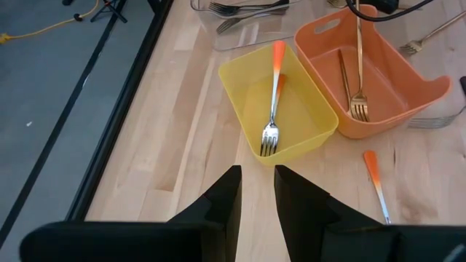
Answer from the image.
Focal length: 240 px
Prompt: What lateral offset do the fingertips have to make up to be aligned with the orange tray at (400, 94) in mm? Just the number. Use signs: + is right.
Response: 258

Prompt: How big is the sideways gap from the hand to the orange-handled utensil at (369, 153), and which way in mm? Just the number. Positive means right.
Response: 192

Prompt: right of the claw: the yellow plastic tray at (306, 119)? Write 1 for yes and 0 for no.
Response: 1

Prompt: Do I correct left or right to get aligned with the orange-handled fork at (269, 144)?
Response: right

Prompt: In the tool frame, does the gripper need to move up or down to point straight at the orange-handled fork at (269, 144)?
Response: down

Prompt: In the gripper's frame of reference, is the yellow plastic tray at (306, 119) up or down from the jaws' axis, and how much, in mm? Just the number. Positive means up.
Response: -59

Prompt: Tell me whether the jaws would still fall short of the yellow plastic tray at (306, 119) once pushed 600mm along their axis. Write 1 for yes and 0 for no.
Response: 0

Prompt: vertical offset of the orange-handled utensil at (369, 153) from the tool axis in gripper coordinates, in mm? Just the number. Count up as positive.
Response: -94

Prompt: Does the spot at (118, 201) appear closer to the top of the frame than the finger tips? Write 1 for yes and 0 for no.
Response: 0

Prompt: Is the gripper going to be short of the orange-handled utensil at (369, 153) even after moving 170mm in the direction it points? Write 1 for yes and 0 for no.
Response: 1

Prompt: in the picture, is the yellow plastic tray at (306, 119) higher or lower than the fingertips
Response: higher

